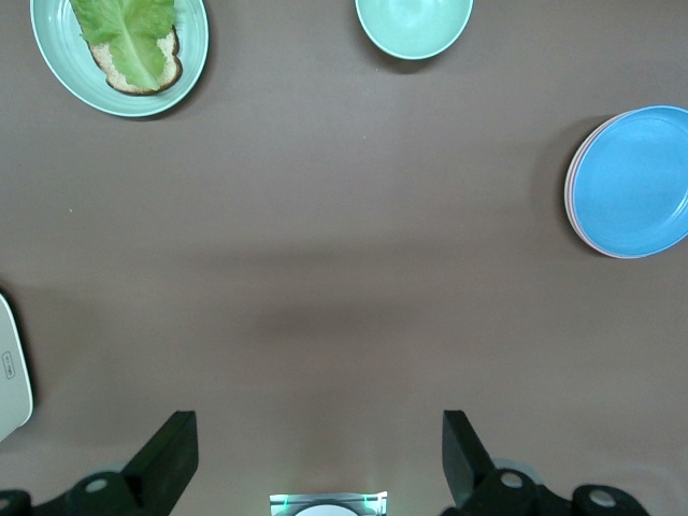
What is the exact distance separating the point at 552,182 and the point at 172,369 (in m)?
0.610

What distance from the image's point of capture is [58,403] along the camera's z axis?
24.67 inches

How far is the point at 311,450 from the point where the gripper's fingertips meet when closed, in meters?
0.558

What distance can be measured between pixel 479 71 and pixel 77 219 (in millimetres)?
569

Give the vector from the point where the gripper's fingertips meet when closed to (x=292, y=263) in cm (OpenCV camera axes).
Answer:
(-6.6, -6.0, 42.3)

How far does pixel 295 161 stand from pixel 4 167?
378 mm

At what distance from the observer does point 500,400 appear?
2.156ft

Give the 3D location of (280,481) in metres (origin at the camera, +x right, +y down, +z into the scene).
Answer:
(-0.110, 0.357, 0.677)

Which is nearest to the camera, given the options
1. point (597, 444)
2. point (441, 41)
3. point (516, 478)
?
point (516, 478)

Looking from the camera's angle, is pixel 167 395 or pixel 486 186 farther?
pixel 167 395

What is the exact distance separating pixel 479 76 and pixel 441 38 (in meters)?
0.080

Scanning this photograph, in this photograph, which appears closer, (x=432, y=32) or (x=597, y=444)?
(x=432, y=32)

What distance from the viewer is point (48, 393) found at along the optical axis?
62.2cm

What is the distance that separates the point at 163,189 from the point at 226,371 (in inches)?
10.92

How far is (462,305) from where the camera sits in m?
0.614

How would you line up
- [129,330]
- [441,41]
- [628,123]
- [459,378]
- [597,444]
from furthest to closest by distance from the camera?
1. [597,444]
2. [459,378]
3. [129,330]
4. [628,123]
5. [441,41]

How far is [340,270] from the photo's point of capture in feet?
1.944

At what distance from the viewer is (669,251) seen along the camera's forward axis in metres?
0.607

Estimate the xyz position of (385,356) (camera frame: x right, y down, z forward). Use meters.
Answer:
(0.057, 0.141, 0.629)

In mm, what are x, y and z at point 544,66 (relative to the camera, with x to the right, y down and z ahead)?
(256, -255, 536)

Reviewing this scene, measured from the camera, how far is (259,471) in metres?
0.672

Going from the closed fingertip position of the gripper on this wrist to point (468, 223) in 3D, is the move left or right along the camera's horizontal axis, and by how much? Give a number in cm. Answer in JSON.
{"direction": "right", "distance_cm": 18.0}

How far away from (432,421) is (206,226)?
0.456 m

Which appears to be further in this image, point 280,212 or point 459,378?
point 459,378

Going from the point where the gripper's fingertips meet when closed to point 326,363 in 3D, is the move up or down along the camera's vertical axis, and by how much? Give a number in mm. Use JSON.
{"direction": "down", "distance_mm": 90}

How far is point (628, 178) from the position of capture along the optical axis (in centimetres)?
57.0

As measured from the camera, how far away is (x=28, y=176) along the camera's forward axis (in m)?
0.543
